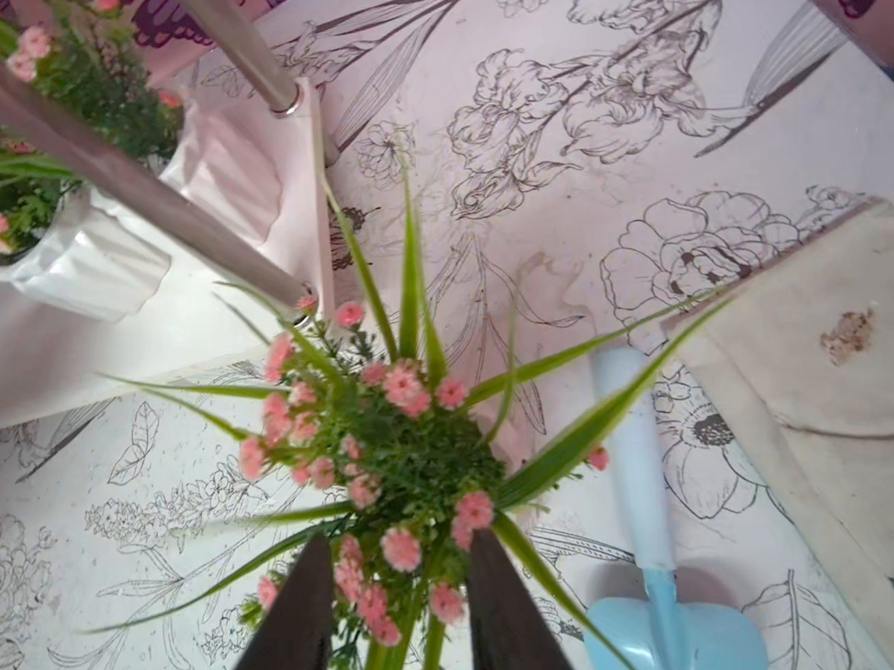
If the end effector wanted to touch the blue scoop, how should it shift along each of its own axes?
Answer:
Right: 0.129 m, down: 0.130 m and forward: 0.054 m
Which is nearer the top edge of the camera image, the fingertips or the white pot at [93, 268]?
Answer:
The white pot at [93, 268]
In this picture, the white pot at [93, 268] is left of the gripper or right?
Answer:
Left
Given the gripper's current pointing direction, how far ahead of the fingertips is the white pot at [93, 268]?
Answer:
About 0.210 m
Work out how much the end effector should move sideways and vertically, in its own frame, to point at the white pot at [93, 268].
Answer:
Left: 0.199 m and down: 0.030 m
